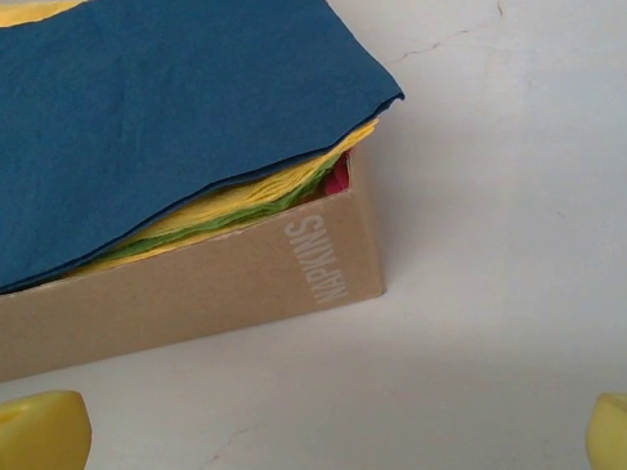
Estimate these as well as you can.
**From where the camera is, is the surface at (596, 370) the more distant one compared to the surface at (213, 47)? True or false?**
False

**How much more distant from the viewpoint is the surface at (470, 178) than the surface at (187, 198)? A rough figure will do. Use a full sentence.**
The distance from the camera to the surface at (470, 178) exceeds that to the surface at (187, 198) by 6cm.

**Estimate the distance from the camera to the surface at (456, 386). A rough figure will do. Use a full sentence.**
Seen from the camera, the surface at (456, 386) lies at a depth of 16cm.

**Need depth of the surface at (417, 323) from the camera. A rough figure will do. Use a full sentence.**
From the look of it, the surface at (417, 323) is 18cm from the camera.

**distance from camera to the surface at (533, 336)? A rough figure will do. Use a full sentence.**
Looking through the camera, the surface at (533, 336) is about 17cm away.

**How far is the surface at (456, 386) from the surface at (470, 178)? A rough figure will do. Use a full sentence.**
A string stretched from the surface at (456, 386) to the surface at (470, 178) would measure 10cm.

